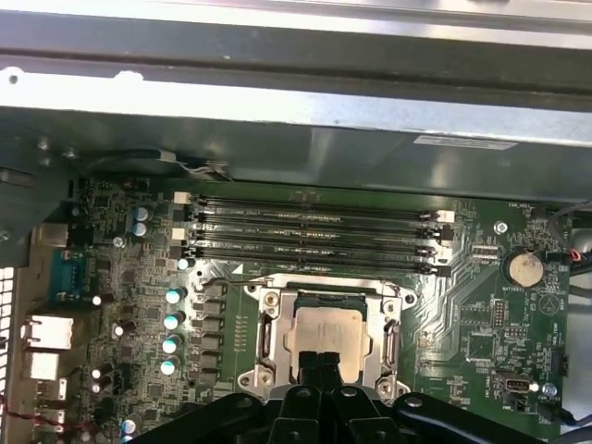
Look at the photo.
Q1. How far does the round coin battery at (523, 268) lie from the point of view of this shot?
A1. Approximately 21.2 cm

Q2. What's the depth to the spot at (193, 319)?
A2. Approximately 21.8 cm

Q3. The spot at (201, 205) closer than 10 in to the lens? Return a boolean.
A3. True

